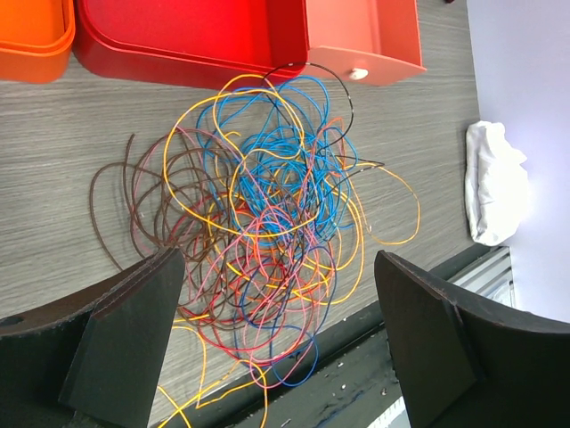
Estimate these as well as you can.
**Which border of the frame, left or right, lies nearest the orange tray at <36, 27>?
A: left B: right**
A

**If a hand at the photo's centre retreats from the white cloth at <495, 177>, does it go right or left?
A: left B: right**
A

